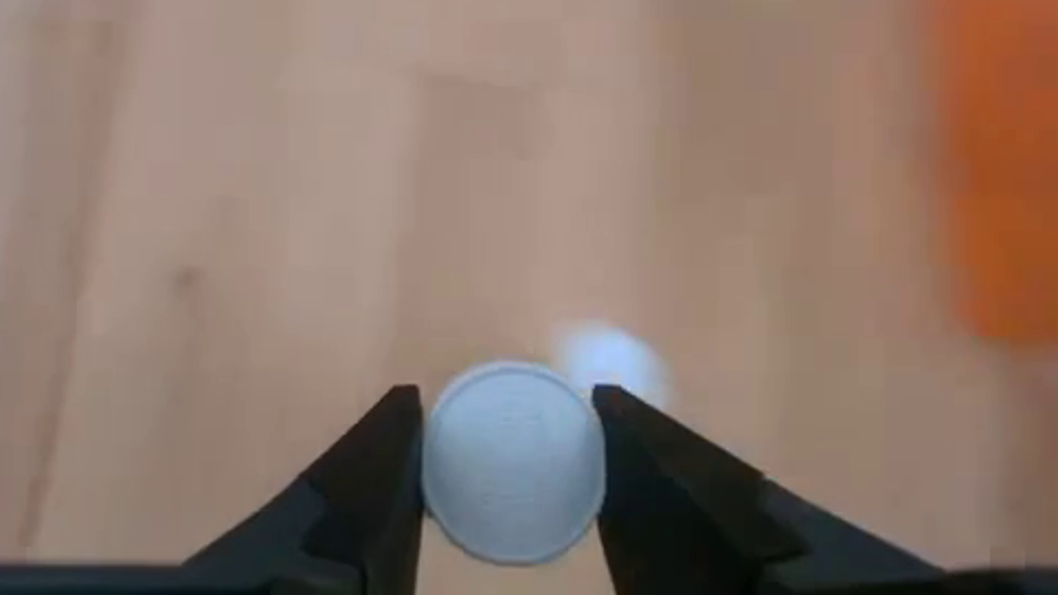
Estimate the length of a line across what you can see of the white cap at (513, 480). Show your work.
Real size ≈ 2.6 cm
Edge pixels: (513, 363), (513, 563)
Size in the image = 563 − 363 = 200 px
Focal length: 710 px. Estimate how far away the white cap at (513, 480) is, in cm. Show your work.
Depth = focal length × real size / size in the image = 710 × 2.6 / 200 = 9.2 cm
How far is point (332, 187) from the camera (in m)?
0.230
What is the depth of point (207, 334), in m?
0.216
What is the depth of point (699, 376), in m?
0.244
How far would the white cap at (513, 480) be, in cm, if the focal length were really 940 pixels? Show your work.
Depth = focal length × real size / size in the image = 940 × 2.6 / 200 = 12.2 cm
